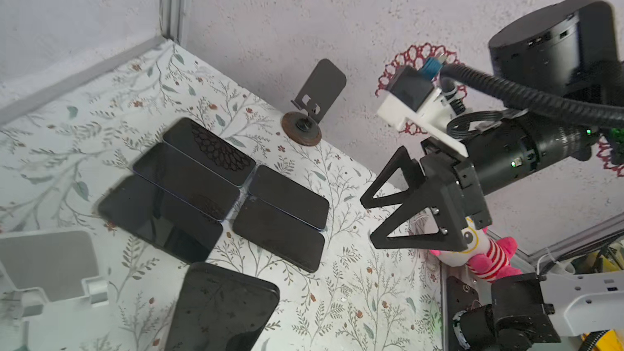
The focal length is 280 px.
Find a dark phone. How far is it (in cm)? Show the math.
Position in the image: (162, 165)
Endpoints: (177, 196), (196, 162)
Span in pixels = √((196 − 177)² + (196 − 162)²) = 39 px
Real span ≈ 6.3 cm
Distance from the camera = focal length × real span / span in pixels = 280 × 6.3 / 39 = 45.2 cm
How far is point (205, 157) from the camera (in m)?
0.456
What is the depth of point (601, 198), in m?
0.581
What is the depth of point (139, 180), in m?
0.388
